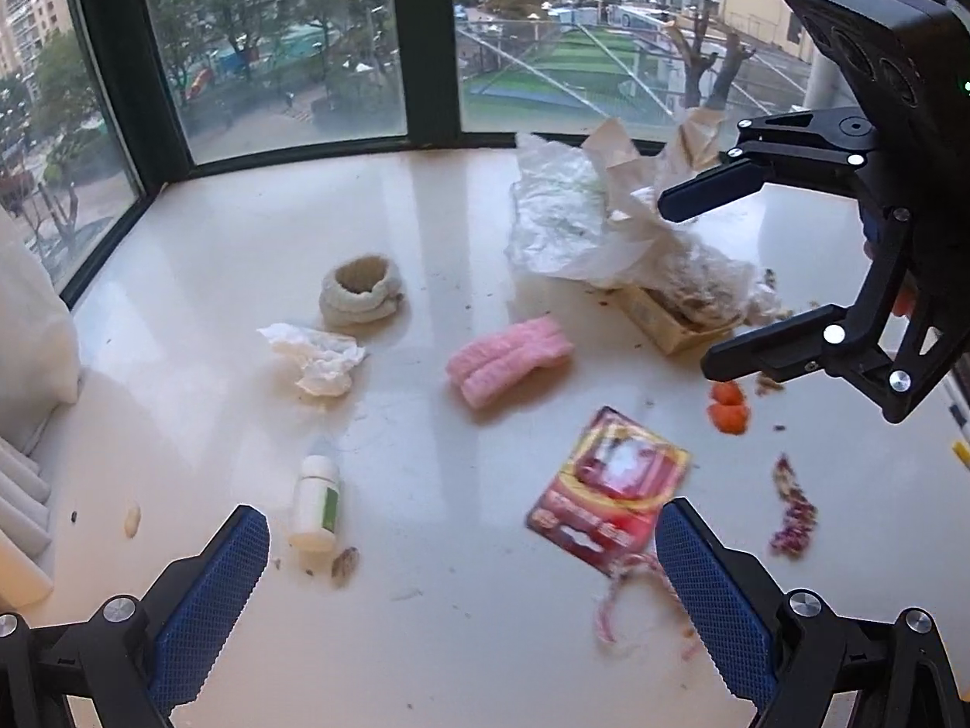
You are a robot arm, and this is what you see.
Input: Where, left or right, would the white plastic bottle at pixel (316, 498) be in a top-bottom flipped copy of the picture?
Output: left
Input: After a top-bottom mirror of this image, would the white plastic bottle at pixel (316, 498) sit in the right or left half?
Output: left
